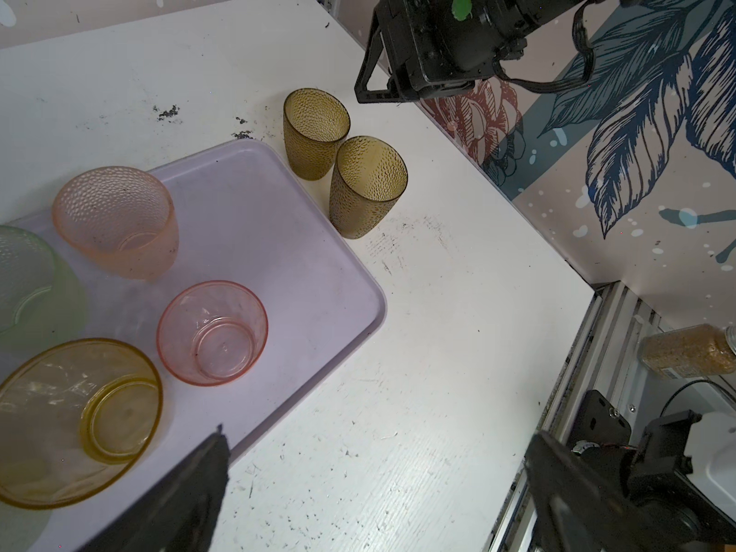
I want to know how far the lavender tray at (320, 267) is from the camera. 14.2 inches
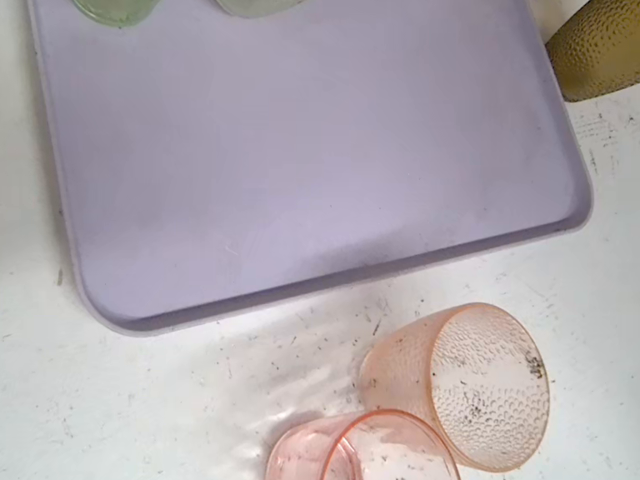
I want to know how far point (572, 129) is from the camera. 18.2 inches
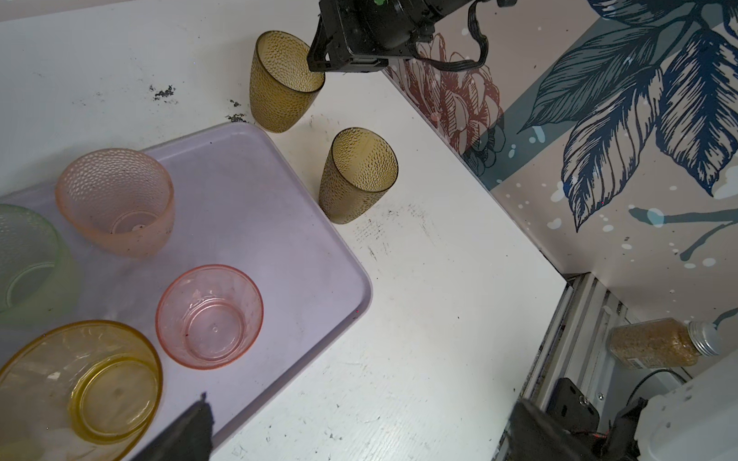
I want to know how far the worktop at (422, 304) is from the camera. 15.8 inches
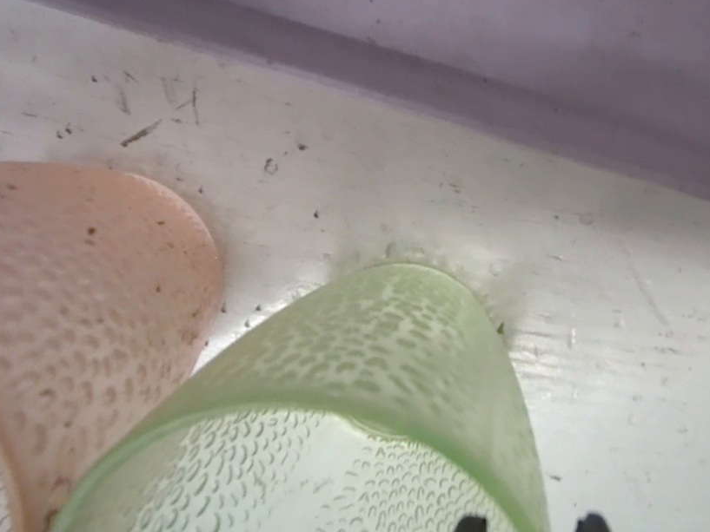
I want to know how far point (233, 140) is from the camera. 6.0 inches
